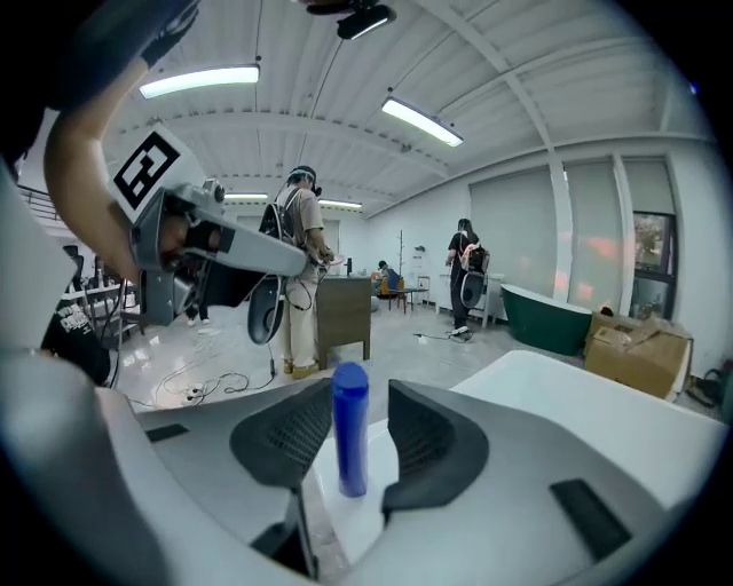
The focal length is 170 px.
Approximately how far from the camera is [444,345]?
1841 millimetres

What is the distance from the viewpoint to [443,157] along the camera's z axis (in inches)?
97.98

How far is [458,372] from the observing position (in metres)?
1.313

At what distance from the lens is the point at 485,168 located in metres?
2.372

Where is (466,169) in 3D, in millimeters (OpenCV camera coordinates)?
(1927, -2367, 2502)

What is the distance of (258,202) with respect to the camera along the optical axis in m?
4.156

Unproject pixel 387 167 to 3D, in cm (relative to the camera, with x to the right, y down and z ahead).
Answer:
(51.0, -266.7, 305.6)

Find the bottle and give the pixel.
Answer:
[349, 429]

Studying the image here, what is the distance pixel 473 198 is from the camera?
278.8 cm

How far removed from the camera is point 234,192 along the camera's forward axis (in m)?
3.079

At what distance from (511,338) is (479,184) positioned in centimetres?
282.6

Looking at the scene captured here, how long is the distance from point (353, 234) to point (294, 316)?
445.6cm

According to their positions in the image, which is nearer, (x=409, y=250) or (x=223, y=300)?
(x=223, y=300)

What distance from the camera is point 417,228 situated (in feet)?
13.253

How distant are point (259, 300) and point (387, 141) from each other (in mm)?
2903

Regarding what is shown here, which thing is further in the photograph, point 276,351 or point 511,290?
point 511,290

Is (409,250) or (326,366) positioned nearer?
(326,366)

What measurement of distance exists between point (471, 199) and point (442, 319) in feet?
8.045
